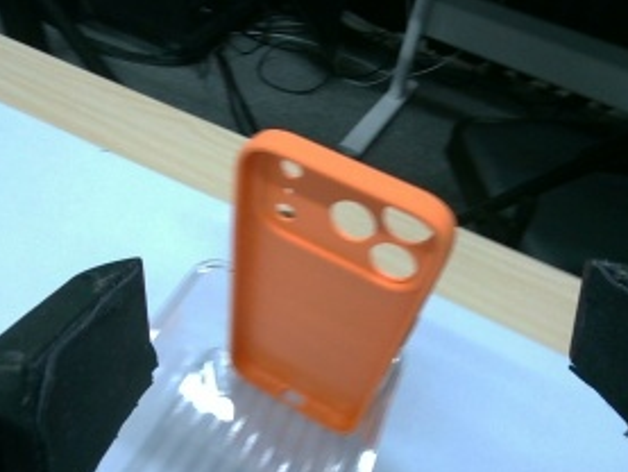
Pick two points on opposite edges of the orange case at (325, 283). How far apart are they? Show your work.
Physical size ≈ 7.5 cm
Edge pixels: (234, 238), (410, 326)
Size in the image = √((410 − 234)² + (326 − 238)²) = 197 px
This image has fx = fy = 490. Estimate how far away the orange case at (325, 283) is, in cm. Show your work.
Distance from the camera = focal length × physical size / size in the image = 490 × 7.5 / 197 = 18.7 cm
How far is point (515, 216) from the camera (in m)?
0.701
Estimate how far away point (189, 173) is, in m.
0.399
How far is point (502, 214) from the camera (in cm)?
69.6
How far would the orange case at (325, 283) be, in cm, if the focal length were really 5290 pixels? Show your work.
Distance from the camera = focal length × physical size / size in the image = 5290 × 7.5 / 197 = 201.4 cm
